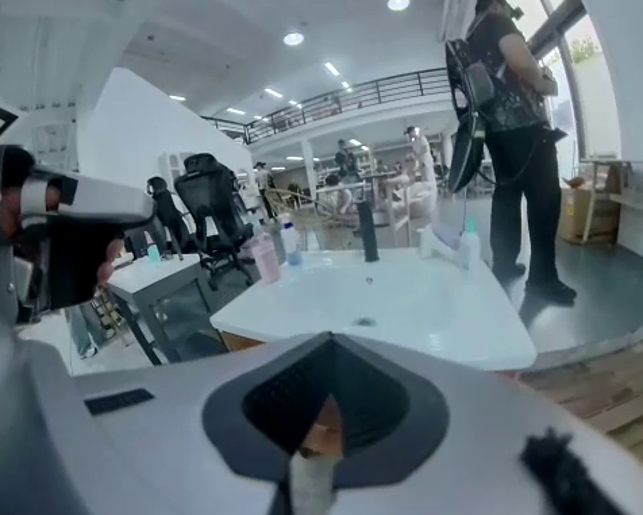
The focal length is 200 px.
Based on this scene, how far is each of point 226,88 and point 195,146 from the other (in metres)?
4.346

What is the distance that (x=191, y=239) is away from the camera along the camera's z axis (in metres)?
1.918

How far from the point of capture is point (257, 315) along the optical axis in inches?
16.76

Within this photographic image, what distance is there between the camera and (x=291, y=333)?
0.354m

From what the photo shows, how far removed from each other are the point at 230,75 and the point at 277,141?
2.983m

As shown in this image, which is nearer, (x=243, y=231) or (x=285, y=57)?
(x=243, y=231)

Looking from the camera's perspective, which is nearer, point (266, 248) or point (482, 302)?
point (482, 302)

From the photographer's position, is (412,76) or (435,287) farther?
(412,76)

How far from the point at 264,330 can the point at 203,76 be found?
8.574 m

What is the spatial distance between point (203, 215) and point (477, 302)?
5.849ft

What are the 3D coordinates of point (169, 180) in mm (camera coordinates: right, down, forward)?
(-2786, -1315, 3069)

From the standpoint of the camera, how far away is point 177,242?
6.221ft

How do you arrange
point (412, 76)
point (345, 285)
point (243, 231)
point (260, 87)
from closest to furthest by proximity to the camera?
point (345, 285) → point (243, 231) → point (412, 76) → point (260, 87)

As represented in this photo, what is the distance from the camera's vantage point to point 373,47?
4.081 metres

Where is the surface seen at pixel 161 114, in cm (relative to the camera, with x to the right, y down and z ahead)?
(-311.8, -259.3, 275.0)

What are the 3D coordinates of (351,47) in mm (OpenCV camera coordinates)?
(811, -6266, 4192)

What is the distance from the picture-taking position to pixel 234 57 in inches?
172.11

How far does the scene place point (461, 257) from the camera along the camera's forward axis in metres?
0.401

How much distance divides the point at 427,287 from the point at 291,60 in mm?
7781

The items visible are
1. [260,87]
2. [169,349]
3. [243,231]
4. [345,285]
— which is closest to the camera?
[345,285]

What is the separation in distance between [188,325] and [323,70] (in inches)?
301.55

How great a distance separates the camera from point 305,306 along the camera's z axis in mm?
438

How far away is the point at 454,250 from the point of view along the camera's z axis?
0.437 metres
